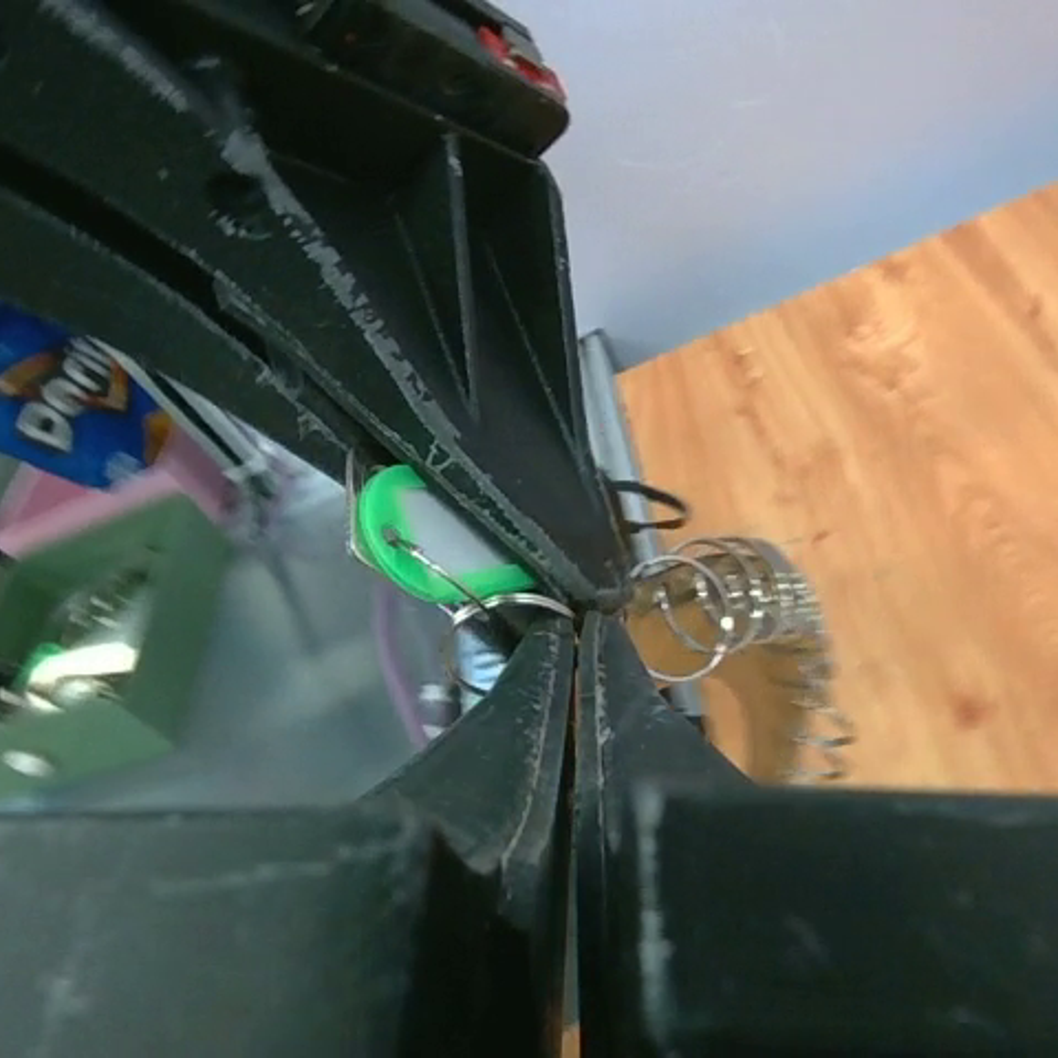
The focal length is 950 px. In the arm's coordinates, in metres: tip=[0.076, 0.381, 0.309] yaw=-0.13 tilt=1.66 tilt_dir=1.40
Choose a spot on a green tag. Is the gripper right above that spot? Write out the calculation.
Green tag: at (402, 512)
Spot straight below the gripper: (539, 637)
Gap right in the image: about -0.007 m
Gap up in the image: about 0.004 m
Image right, in the arm's axes = (cos(yaw), sin(yaw)) = (cos(-0.13), sin(-0.13)) = (0.992, -0.130)
Image up, in the arm's axes = (-sin(yaw), cos(yaw)) = (0.130, 0.992)
Move = gap right * image right + gap up * image up = -0.007 * (0.992, -0.130) + 0.004 * (0.130, 0.992) = (-0.006, 0.005) m
Target = tip + move = (0.076, 0.381) + (-0.006, 0.005) = (0.070, 0.386) m
Length of the move = sqrt((-0.006)^2 + 0.005^2) = 0.008 m
Lined up (within 0.02 m)? 0.008 < 0.02, so yes
